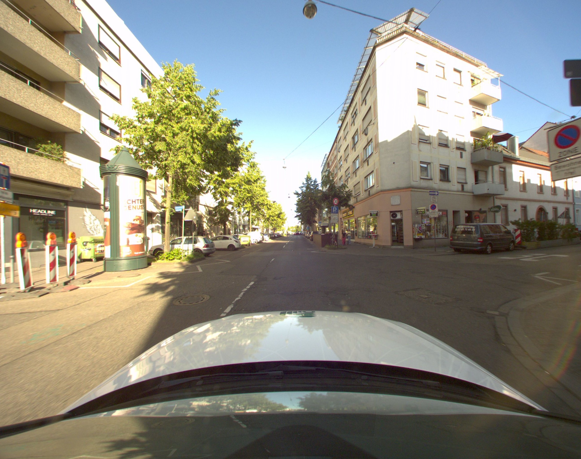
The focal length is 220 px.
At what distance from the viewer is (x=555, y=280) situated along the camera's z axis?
259 inches

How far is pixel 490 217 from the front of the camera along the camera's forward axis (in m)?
20.1

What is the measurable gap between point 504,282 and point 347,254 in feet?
30.8

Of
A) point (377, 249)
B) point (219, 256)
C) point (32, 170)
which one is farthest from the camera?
point (377, 249)

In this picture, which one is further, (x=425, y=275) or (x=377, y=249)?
(x=377, y=249)

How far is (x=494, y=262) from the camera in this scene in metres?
9.95

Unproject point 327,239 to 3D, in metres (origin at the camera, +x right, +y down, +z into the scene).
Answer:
(3.33, 1.11, 21.86)

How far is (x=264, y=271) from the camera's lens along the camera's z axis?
879 cm

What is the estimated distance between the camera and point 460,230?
46.0 feet

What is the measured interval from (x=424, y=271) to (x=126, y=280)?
10855 mm

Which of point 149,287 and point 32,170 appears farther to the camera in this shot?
point 32,170

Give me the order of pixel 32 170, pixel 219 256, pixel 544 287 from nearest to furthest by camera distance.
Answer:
pixel 544 287
pixel 32 170
pixel 219 256

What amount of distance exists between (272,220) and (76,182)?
126ft

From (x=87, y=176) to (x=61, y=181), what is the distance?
245cm

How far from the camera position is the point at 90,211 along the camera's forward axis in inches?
518

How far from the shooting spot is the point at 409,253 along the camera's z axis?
1436 cm

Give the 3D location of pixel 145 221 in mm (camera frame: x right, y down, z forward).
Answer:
(-6858, -305, 9980)

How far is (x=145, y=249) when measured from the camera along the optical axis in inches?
393

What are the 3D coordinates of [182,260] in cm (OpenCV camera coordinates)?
(-654, 188, 1266)

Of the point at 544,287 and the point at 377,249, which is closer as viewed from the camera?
the point at 544,287

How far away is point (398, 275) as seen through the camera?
7.51 metres

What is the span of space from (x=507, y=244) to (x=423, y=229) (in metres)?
4.86

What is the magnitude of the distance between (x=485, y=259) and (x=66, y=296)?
53.2ft
